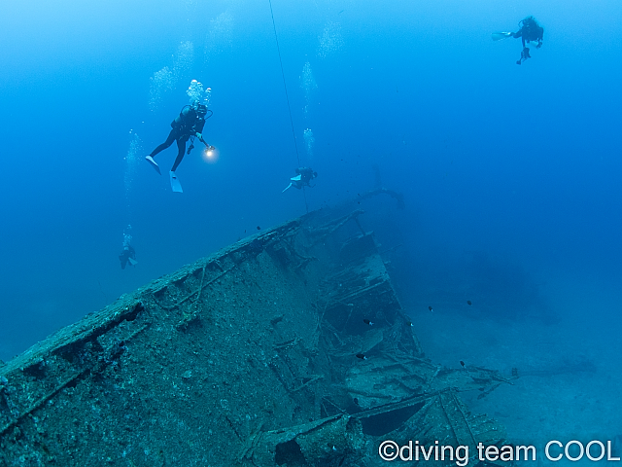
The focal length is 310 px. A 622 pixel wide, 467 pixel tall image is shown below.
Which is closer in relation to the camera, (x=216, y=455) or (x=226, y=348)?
(x=216, y=455)

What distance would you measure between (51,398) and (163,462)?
1.39 m

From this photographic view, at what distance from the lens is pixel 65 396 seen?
287 cm

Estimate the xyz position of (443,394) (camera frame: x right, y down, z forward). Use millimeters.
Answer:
(2726, 3305, 6367)

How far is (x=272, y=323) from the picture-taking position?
7070 mm

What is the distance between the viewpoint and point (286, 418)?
5422mm

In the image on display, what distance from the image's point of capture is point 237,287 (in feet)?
22.1

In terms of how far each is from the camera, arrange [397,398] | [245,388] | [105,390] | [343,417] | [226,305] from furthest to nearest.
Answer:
[397,398] → [226,305] → [245,388] → [343,417] → [105,390]

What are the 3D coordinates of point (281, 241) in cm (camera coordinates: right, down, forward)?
(-92, 26, 966)

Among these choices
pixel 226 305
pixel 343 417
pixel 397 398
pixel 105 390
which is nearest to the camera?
pixel 105 390

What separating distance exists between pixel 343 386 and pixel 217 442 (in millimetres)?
4237

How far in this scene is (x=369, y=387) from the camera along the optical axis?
772 cm

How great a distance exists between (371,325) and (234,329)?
6488 mm

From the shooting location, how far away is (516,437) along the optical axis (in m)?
10.4

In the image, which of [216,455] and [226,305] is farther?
[226,305]

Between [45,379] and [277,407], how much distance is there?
364 cm

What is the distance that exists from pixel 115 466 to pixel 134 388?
714 mm

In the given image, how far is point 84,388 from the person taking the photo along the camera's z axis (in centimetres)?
305

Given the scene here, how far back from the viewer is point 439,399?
6305mm

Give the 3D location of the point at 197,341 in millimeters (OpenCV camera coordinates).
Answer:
(-1746, 1671, 4777)

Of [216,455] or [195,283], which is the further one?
[195,283]

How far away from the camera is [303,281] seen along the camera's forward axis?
1077 cm

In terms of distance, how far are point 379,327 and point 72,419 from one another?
9.28 meters
